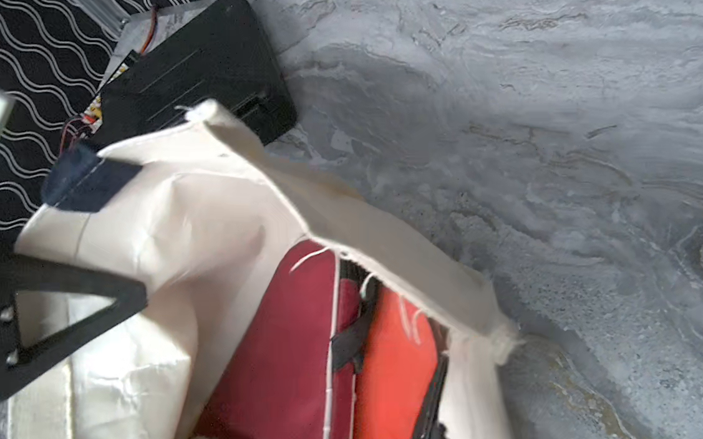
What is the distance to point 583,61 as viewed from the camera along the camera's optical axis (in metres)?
0.393

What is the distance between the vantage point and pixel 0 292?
0.612ft

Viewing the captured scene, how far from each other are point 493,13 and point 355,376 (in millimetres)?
374

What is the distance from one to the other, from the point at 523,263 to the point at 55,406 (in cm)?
32.8

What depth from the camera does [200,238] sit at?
26.2cm

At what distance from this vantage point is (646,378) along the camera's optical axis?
289 millimetres

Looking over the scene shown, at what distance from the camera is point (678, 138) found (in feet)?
1.120

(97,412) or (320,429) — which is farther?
(320,429)

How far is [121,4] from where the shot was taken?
28.80 inches

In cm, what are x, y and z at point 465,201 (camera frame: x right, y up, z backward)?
(10.1, 1.5, -38.1)

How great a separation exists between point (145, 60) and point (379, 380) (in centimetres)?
49.4

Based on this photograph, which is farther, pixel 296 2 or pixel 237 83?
pixel 296 2

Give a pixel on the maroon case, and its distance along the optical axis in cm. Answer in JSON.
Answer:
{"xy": [289, 383], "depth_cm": 28.5}

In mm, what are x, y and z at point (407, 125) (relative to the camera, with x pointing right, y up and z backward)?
(56, 90, -435)

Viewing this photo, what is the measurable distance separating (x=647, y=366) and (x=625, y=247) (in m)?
0.081

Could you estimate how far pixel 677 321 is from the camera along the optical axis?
29.6 cm

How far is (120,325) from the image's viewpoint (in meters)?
0.234
